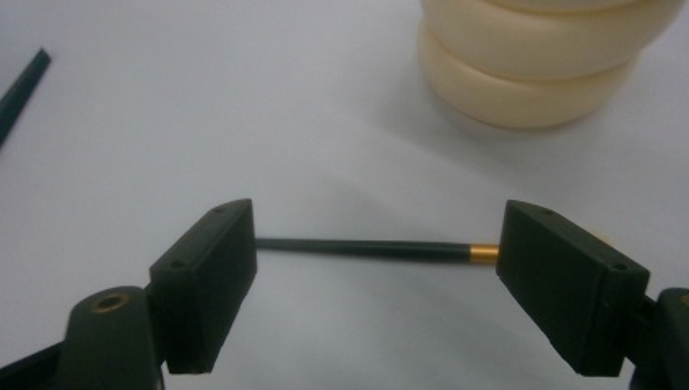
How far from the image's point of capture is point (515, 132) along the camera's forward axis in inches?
7.10

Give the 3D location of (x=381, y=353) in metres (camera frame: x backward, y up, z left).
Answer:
(-0.145, -0.065, -0.016)

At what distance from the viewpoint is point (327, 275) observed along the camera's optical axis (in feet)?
0.53

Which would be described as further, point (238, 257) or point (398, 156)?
point (398, 156)

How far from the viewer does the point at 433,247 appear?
158mm

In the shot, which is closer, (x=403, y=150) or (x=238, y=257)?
(x=238, y=257)

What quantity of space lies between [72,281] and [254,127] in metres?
0.12

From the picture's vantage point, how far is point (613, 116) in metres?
0.18

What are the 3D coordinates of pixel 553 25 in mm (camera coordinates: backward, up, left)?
(-118, 58, -71)

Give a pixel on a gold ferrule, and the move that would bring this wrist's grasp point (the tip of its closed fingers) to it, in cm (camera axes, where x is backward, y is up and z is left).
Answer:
[485,254], offset (-4.2, -1.7, -5.3)

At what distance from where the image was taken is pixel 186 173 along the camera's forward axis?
0.646 ft

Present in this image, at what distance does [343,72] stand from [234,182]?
0.306ft

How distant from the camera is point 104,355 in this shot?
0.05 m

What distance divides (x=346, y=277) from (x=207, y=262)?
9.8cm

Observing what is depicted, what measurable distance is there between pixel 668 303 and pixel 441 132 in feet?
0.45

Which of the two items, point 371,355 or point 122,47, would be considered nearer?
point 371,355

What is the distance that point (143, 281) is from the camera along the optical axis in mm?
172

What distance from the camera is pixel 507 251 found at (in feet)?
0.31
